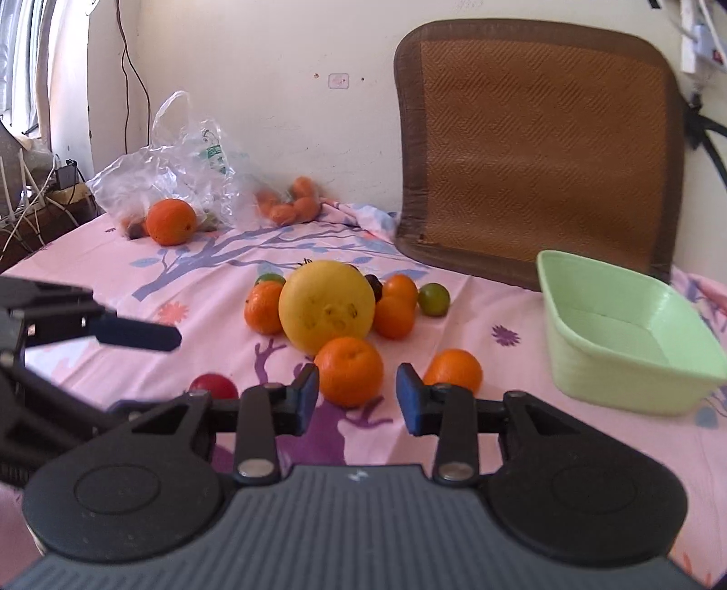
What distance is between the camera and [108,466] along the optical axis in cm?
4.6

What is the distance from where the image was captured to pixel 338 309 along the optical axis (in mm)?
206

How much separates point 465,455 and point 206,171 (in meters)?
0.54

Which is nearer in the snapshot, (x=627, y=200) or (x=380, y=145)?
(x=627, y=200)

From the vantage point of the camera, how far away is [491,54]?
12.23 inches

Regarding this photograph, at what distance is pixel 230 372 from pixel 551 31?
48.5 cm

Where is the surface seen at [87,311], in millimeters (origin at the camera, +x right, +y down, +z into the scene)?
(-146, 11, 142)

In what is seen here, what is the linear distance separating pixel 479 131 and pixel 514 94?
0.224 ft

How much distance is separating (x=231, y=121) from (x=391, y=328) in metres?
0.52

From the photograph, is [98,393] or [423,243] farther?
[423,243]

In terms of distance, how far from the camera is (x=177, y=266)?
34.6 centimetres

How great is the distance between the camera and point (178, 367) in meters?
0.21

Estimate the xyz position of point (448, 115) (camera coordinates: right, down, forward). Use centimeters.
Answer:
(11.9, -22.3, 37.8)

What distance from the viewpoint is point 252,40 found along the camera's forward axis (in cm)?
44.4

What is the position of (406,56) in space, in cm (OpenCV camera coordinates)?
(6.7, -30.5, 36.1)

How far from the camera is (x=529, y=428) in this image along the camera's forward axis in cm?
6.7

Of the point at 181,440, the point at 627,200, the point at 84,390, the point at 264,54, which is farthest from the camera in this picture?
the point at 264,54

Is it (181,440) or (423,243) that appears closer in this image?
(181,440)

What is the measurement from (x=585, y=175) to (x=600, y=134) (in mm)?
57

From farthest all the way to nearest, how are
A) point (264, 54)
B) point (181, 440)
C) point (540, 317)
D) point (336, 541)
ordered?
point (264, 54), point (540, 317), point (181, 440), point (336, 541)

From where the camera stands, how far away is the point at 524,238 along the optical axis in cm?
39.5

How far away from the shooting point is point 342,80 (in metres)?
0.42

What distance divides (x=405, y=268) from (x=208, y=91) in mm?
522
